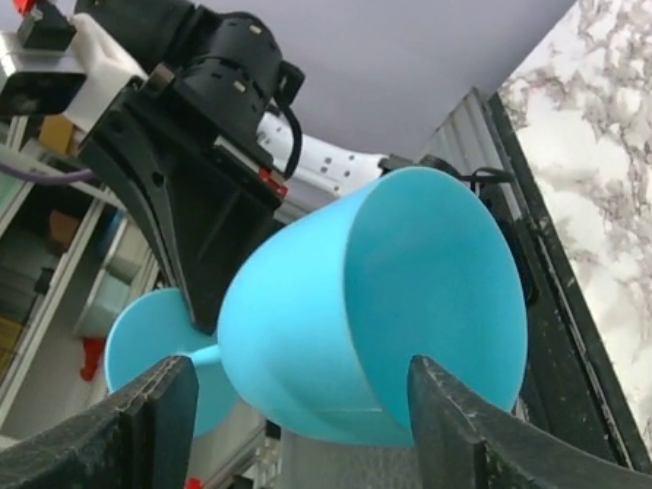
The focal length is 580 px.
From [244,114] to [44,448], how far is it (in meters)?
0.28

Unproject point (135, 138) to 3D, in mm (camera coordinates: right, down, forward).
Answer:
(-95, -53, 290)

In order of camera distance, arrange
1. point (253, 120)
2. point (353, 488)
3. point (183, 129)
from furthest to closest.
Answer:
point (353, 488), point (253, 120), point (183, 129)

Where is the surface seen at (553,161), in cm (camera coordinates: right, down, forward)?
(23.1, -8.3, 59.1)

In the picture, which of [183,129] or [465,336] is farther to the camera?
[183,129]

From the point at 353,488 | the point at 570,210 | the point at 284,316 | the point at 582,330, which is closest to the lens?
the point at 284,316

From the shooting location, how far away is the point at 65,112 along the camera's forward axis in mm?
315

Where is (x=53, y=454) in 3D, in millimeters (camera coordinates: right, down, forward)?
(-39, 30, 80)

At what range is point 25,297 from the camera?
94.14 inches

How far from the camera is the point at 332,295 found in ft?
0.48

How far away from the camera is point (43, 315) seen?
2.19m

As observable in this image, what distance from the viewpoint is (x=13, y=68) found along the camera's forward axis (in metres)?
0.27

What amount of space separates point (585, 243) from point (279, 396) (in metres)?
0.41

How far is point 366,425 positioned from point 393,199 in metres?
0.07

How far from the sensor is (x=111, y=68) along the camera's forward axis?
30.0 centimetres

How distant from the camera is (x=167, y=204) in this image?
11.44 inches

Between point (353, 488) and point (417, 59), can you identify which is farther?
point (417, 59)

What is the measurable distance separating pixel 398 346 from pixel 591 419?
30.4 cm

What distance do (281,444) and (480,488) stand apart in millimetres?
840

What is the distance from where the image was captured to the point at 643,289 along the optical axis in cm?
42.8

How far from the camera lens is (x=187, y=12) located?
1.199 ft

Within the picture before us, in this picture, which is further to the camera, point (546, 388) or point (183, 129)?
point (546, 388)

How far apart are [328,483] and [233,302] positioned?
0.58 metres
